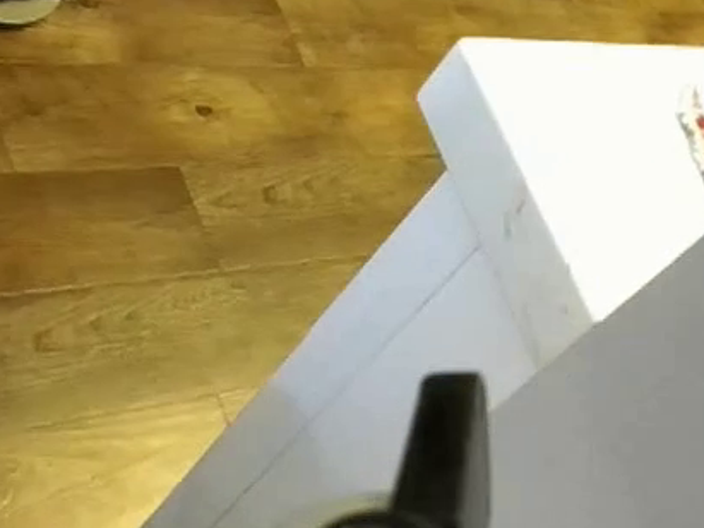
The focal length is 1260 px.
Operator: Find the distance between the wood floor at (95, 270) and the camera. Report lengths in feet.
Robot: 4.8 feet.
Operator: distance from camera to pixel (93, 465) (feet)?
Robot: 4.4 feet.
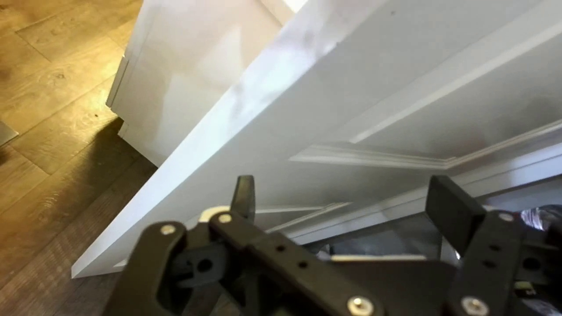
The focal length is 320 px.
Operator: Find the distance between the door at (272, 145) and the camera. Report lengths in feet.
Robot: 0.8 feet.
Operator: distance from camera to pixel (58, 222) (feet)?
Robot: 3.3 feet.
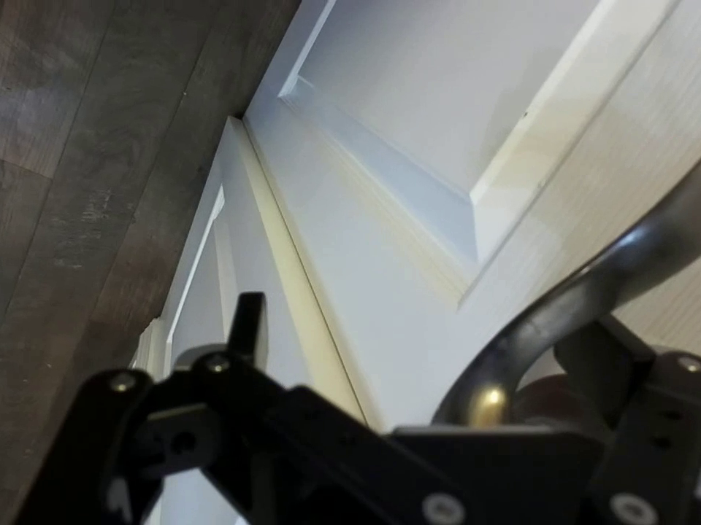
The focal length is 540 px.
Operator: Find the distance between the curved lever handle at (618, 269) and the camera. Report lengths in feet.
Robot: 0.5 feet.
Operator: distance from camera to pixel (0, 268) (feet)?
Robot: 3.3 feet.
